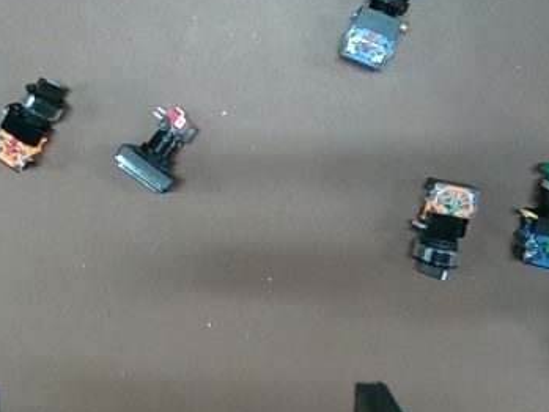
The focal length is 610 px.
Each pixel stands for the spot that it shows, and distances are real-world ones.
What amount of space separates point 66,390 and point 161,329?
111 mm

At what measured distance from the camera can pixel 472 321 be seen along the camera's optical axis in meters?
0.53

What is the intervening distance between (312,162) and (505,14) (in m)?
0.18

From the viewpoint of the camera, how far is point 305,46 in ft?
1.58

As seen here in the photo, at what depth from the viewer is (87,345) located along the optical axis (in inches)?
21.32

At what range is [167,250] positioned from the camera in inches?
20.49

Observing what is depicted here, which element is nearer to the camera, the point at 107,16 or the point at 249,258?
the point at 107,16

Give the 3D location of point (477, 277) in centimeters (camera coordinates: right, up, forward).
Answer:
(16.5, -5.8, 51.9)

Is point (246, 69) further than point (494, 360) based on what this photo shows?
No

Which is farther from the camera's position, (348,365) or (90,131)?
(348,365)

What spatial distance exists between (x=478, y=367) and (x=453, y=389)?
2.9cm

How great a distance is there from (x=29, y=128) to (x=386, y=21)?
291 mm

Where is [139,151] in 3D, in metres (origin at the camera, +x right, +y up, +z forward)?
(-0.108, 0.043, 0.478)

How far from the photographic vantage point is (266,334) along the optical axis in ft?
1.75

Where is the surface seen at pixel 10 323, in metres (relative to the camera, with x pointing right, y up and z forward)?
(-0.241, -0.107, 0.539)

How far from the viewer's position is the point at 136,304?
53.2 centimetres

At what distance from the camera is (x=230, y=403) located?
549 millimetres

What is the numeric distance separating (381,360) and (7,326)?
1.101ft

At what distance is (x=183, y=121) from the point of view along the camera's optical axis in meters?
0.48

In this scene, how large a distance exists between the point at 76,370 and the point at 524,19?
478mm

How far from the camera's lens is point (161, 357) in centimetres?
54.2
